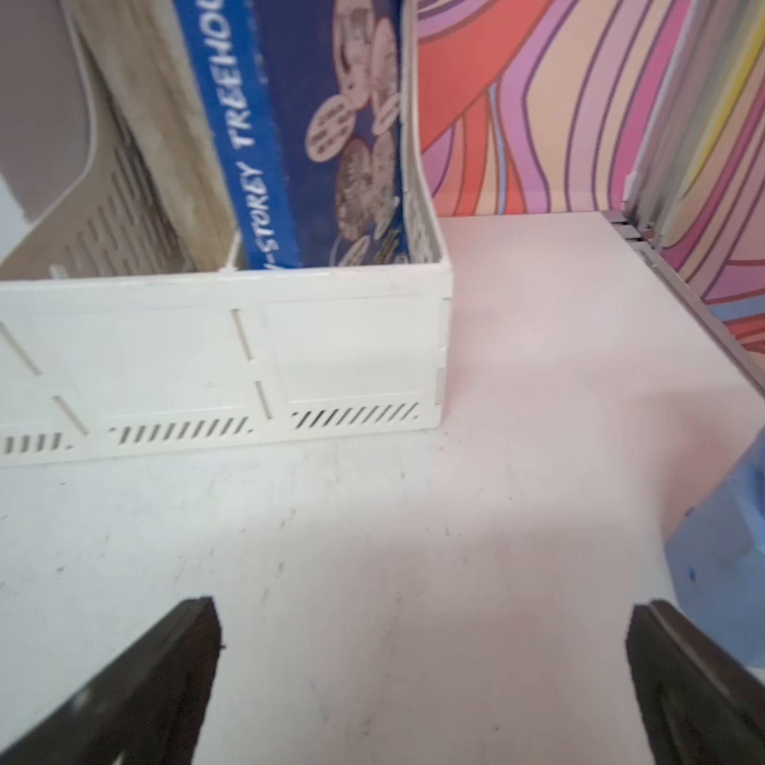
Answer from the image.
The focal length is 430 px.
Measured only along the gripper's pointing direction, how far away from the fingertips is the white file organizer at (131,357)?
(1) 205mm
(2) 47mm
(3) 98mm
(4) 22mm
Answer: (3) 98mm
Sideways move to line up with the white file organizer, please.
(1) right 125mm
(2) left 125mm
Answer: (2) left 125mm
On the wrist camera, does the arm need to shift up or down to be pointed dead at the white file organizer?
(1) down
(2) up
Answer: (2) up
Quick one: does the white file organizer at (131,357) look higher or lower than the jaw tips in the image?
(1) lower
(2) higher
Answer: (2) higher
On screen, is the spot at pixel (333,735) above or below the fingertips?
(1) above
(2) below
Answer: (2) below
